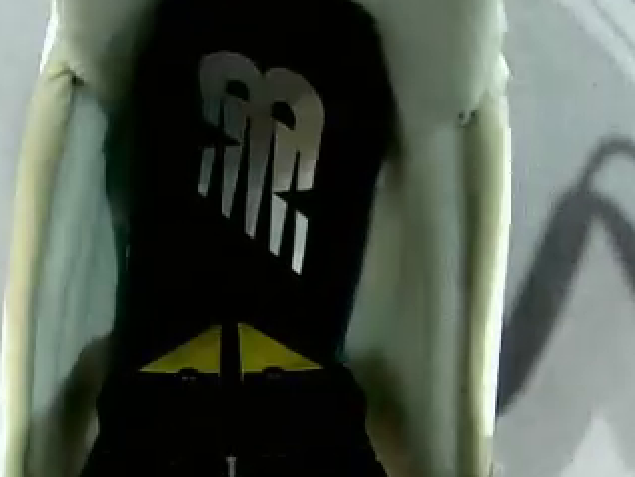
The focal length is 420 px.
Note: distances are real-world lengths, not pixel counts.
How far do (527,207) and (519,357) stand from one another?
64 mm

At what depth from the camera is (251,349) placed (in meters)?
0.09

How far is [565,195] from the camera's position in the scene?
0.544ft

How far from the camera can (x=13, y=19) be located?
0.11 m

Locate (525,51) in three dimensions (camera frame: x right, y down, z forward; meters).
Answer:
(0.095, -0.075, 0.157)

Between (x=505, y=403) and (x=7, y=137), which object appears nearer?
(x=7, y=137)

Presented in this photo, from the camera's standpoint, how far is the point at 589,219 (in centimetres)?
17.0

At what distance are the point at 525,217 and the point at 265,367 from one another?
0.13 meters

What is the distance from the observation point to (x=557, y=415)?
0.18 m

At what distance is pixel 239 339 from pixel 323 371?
0.078ft

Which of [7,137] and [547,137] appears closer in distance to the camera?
[7,137]

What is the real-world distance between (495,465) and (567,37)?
0.650 feet

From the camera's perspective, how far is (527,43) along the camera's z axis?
0.16 meters

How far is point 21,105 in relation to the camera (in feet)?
0.39

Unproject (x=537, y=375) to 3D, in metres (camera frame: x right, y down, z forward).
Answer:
(0.103, 0.065, 0.170)

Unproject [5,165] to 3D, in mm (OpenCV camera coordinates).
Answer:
(-110, -23, 120)

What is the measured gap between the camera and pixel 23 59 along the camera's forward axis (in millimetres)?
117

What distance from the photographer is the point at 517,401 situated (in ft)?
0.55

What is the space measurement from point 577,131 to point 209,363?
179 millimetres

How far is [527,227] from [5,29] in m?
0.22
